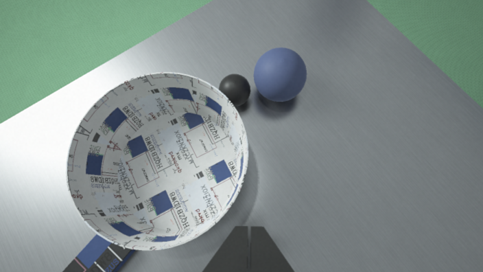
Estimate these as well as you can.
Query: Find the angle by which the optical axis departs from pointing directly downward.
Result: 17°.
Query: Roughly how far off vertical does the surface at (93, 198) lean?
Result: 10°.
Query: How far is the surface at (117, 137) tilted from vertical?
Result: 10°.
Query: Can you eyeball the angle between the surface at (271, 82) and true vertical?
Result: 40°.
